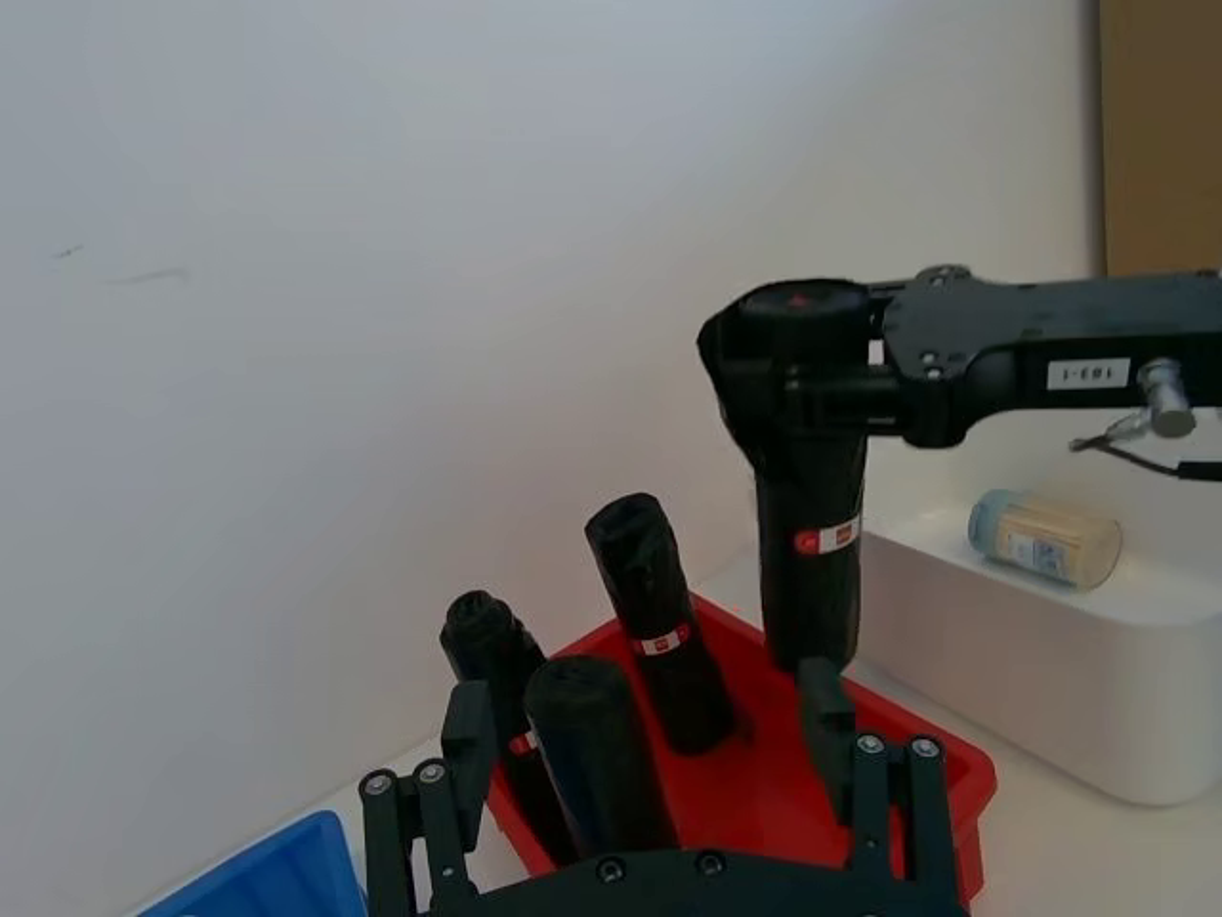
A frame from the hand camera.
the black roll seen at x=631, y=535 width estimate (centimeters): 3.8
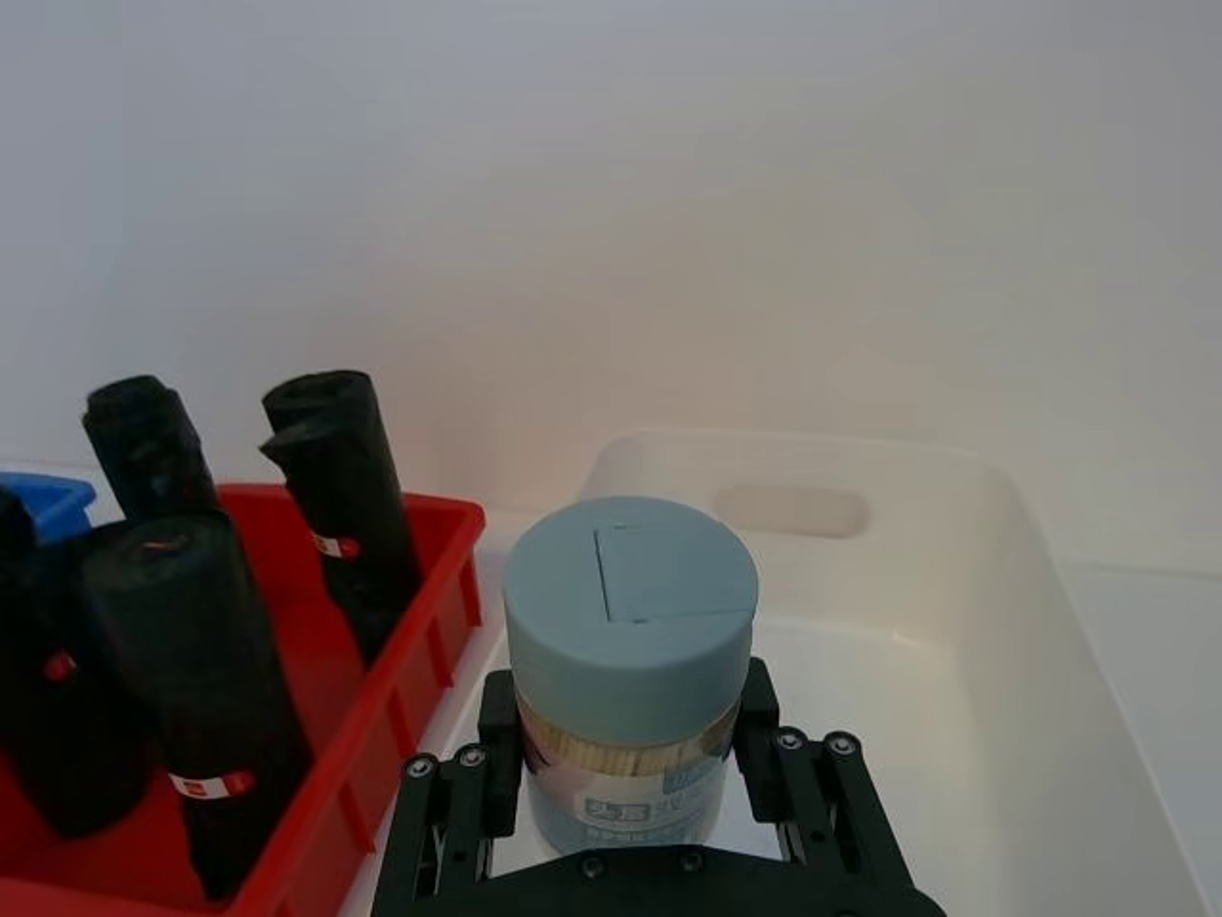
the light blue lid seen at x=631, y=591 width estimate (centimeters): 4.0
